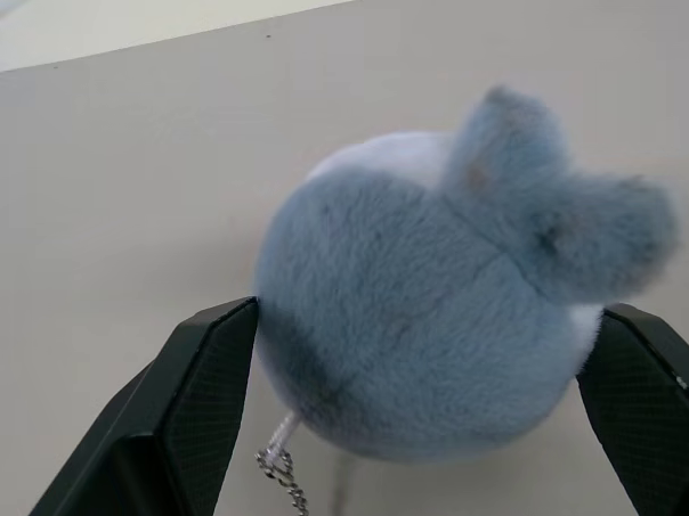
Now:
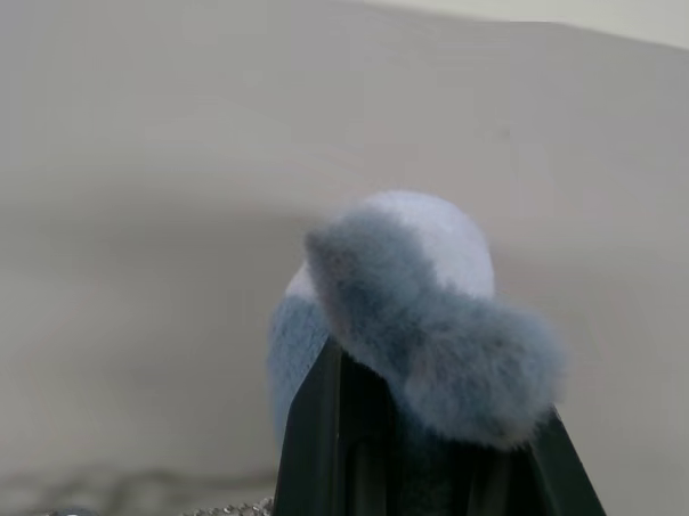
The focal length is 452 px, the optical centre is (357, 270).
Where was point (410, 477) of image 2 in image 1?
moved
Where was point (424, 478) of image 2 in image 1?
moved
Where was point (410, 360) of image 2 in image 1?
moved
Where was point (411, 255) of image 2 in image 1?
moved
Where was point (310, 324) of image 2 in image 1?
moved
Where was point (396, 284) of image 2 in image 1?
moved
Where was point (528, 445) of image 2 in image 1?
on the gripper
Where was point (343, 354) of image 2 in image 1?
on the gripper
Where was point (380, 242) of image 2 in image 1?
moved
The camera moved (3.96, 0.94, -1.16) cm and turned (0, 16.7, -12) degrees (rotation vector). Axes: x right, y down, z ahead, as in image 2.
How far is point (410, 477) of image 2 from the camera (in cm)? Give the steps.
In image 1: it moved, so can't triangulate
Estimated depth ≈ 6.5 cm
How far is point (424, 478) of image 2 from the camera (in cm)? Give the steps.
In image 1: it moved, so can't triangulate
Estimated depth ≈ 6.5 cm
